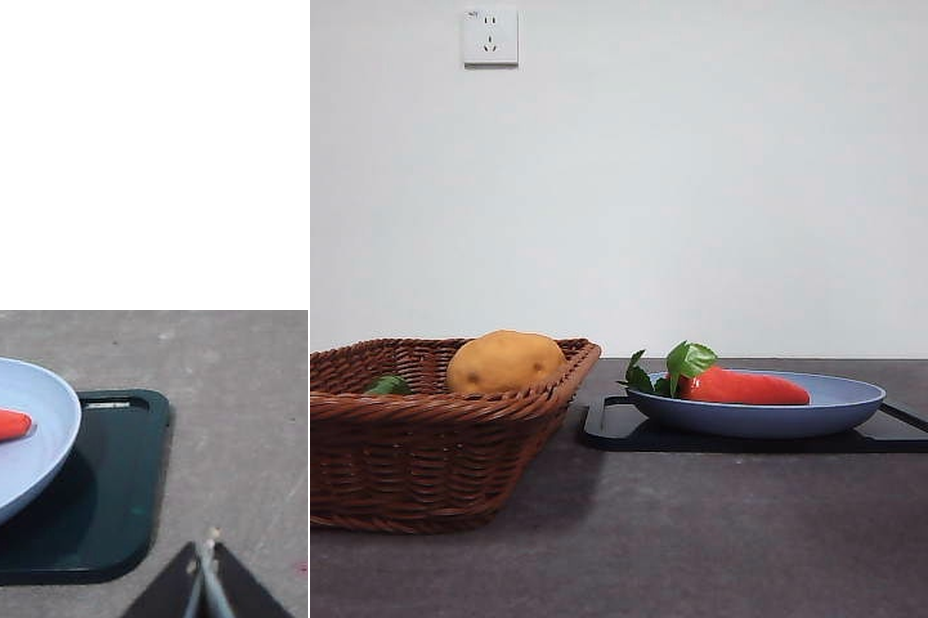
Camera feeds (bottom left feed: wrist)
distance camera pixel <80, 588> Around 0.297 m.
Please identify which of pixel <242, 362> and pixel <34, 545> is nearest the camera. Pixel <34, 545> is nearer.
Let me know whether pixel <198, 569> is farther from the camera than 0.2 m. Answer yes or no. no
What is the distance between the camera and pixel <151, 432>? I'd say 0.378 m.
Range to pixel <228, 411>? The camera is 0.403 m from pixel <228, 411>.
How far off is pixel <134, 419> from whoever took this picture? I'd estimate 0.397 m.
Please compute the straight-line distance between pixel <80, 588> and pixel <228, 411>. Approximately 0.160 m.
